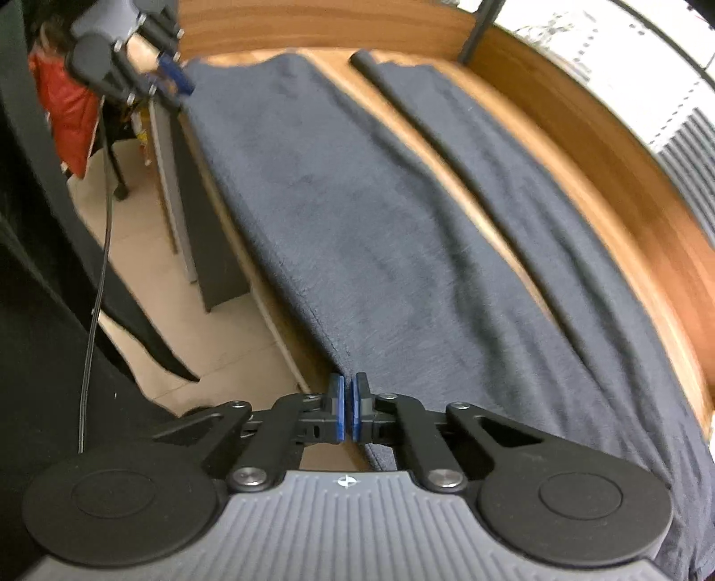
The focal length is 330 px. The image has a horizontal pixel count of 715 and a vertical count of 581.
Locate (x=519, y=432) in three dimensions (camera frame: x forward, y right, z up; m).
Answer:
(0.075, 0.041, -0.032)

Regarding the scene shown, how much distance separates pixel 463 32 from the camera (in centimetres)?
45.4

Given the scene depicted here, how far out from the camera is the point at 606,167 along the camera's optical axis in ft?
1.424

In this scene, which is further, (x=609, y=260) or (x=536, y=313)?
(x=609, y=260)

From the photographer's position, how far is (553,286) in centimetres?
27.5

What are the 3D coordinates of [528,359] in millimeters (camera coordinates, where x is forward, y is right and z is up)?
(224, 125, -39)

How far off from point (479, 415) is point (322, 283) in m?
0.150

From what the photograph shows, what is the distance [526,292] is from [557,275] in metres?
0.069

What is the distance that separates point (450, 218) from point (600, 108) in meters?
0.455

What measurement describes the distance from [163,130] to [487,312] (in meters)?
0.587

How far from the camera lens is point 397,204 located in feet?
0.884

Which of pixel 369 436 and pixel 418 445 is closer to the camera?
pixel 418 445

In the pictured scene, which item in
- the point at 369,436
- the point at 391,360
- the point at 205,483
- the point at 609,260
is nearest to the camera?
the point at 205,483

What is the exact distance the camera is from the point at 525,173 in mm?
370

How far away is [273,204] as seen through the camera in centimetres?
23.6

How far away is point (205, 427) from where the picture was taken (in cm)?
7.9

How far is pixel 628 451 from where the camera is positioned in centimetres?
20.7

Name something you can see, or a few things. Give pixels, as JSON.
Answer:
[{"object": "red garment", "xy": [67, 112]}]
